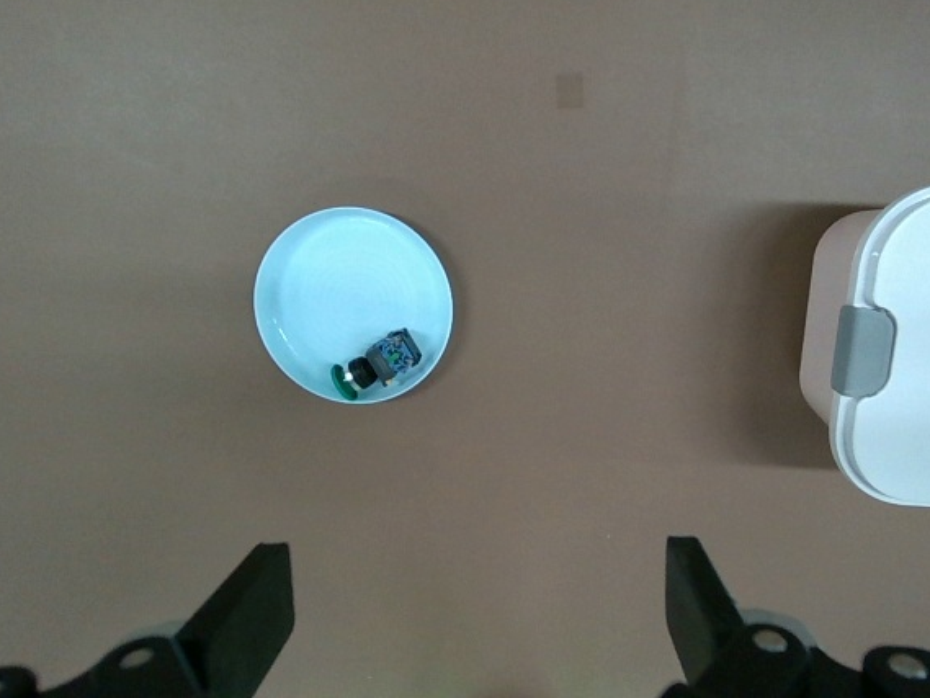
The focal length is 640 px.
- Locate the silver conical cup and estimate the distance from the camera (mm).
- There isn't a silver conical cup in this view.
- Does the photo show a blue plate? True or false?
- true
